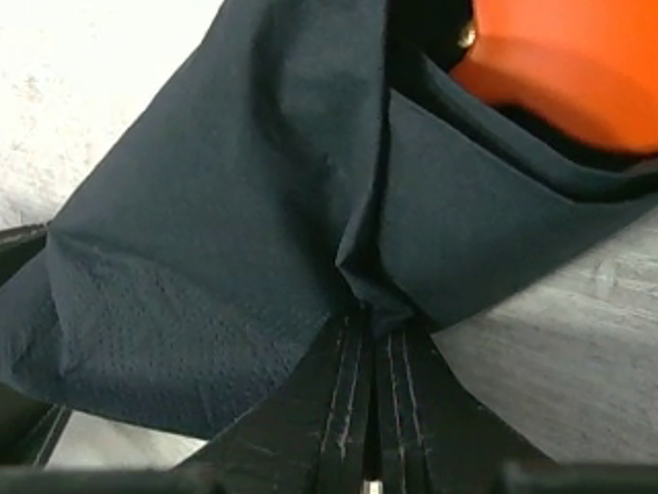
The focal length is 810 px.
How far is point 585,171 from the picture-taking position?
0.325 ft

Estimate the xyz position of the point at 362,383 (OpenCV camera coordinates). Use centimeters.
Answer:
(0.5, 1.8, 10.9)

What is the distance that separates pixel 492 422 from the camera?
90mm

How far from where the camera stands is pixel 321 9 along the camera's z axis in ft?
0.389

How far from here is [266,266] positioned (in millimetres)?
145

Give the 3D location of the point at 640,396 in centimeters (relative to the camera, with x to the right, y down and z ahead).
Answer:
(4.7, 2.2, 11.9)

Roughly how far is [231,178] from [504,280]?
4.9 cm

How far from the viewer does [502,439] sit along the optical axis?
0.085 m

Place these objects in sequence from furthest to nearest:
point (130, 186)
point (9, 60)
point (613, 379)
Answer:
1. point (9, 60)
2. point (130, 186)
3. point (613, 379)

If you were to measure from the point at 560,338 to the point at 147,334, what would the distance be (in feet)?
0.280

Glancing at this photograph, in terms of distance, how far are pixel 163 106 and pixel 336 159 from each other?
0.035m

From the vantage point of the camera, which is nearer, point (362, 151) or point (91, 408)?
point (362, 151)

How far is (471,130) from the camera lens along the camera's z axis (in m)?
0.109

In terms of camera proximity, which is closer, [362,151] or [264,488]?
[264,488]

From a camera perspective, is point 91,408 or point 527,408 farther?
point 91,408

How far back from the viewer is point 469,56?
4.09 inches

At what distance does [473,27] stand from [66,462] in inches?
9.91

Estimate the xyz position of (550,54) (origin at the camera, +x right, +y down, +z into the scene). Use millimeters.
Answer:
(27, -23, 95)

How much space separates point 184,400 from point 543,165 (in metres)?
0.096

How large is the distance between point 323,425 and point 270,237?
0.180ft

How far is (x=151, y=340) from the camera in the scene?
0.169 metres

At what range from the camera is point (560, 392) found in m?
0.130

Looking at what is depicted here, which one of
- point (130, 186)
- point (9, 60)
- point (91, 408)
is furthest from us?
point (9, 60)
